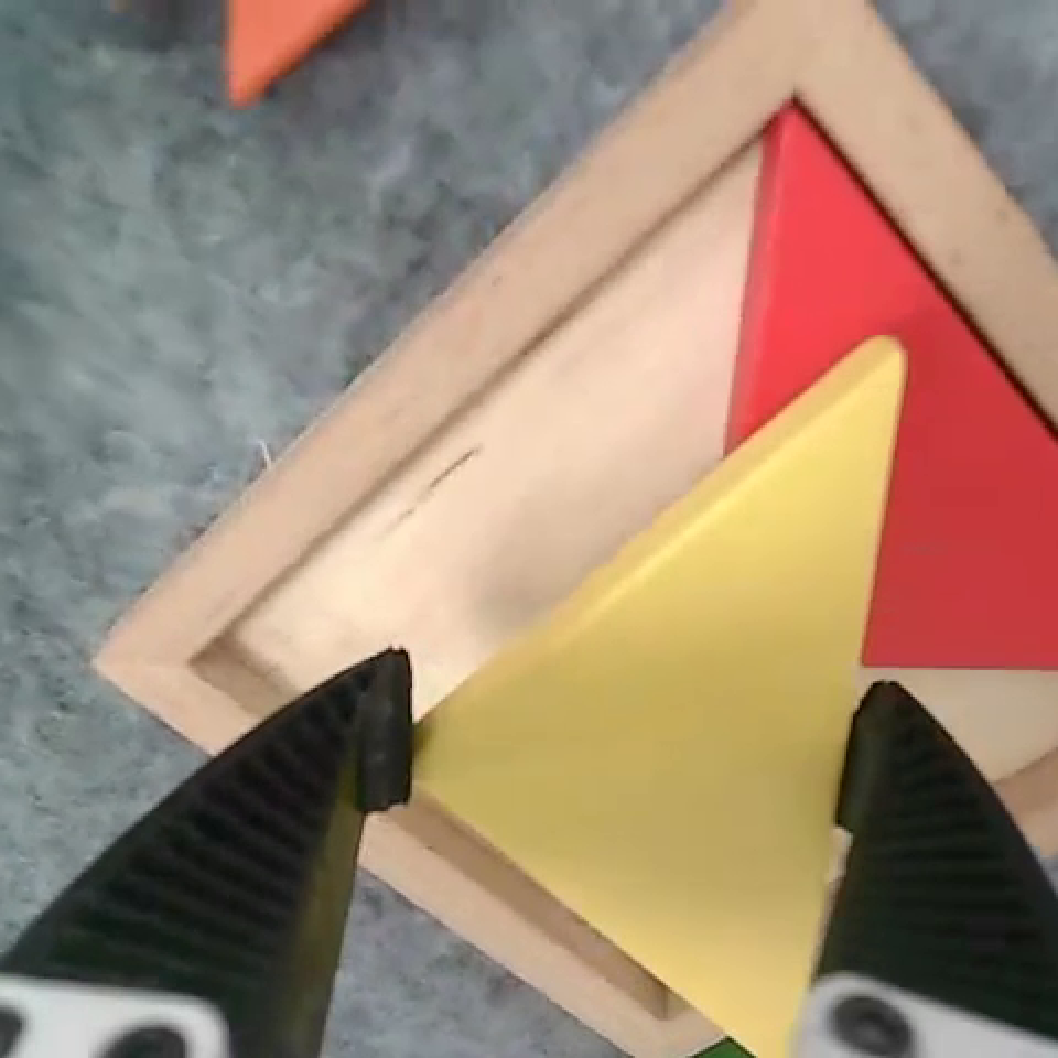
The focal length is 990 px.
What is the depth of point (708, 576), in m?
0.107
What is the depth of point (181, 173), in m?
0.116
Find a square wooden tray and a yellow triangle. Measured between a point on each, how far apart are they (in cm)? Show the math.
Square wooden tray: pixel (547, 408), depth ≈ 12.5 cm
Yellow triangle: pixel (644, 750), depth ≈ 11.7 cm
Gap across the image ≈ 4.3 cm
Depth gap = 12.5 − 11.7 = 0.8 cm
Distance = √(gap across the image² + depth gap²) = √(4.3² + 0.8²) = 4.4 cm
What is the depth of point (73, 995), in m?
0.072
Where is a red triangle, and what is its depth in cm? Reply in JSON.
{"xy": [1012, 567], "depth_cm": 12.6}
